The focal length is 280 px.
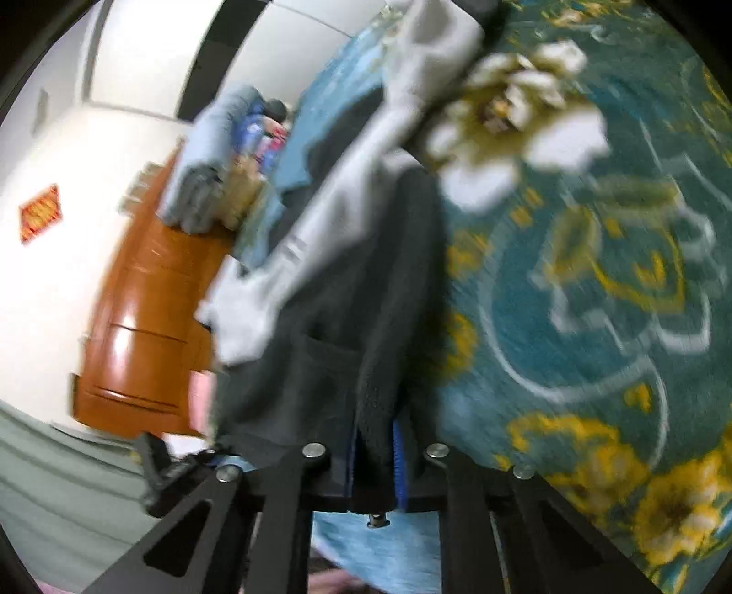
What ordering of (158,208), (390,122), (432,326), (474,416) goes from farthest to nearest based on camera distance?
(158,208)
(390,122)
(432,326)
(474,416)

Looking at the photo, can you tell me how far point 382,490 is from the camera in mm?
91

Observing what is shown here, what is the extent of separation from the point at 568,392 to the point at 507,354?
0.100 feet

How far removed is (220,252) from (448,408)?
134.3 centimetres

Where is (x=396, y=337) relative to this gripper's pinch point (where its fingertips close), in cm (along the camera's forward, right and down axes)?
(-0.4, 1.0, -2.9)

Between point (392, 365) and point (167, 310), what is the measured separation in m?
1.194

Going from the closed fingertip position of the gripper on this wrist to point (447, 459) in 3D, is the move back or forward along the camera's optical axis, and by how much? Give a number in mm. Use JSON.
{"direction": "back", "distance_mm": 54}

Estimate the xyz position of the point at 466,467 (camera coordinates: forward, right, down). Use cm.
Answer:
(7.0, 2.8, 4.2)

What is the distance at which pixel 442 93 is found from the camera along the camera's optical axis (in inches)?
6.30

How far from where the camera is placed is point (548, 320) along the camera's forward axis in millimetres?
90

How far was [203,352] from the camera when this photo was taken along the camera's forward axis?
100.3 cm

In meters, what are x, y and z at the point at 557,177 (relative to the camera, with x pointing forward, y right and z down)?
(0.091, 0.081, -0.063)

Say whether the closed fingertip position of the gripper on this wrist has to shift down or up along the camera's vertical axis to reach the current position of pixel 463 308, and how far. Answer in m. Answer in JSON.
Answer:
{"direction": "up", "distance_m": 0.043}

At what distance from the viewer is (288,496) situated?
2.36 inches

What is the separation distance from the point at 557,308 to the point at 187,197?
1.260 meters

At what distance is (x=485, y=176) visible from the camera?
126mm

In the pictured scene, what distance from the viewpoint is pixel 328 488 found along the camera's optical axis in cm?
6.9

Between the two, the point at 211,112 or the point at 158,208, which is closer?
the point at 211,112

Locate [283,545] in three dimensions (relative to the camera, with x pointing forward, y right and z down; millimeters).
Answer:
(44, -19, 49)

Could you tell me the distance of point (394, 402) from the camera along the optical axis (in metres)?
0.110

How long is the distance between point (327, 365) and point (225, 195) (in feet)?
3.851

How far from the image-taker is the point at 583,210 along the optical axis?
80 millimetres

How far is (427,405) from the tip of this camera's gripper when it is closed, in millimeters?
27

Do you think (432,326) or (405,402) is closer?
(405,402)

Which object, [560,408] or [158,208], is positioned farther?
[158,208]

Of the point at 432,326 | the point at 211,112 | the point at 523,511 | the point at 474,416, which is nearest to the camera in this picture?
the point at 523,511

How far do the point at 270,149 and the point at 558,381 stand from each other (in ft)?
4.358
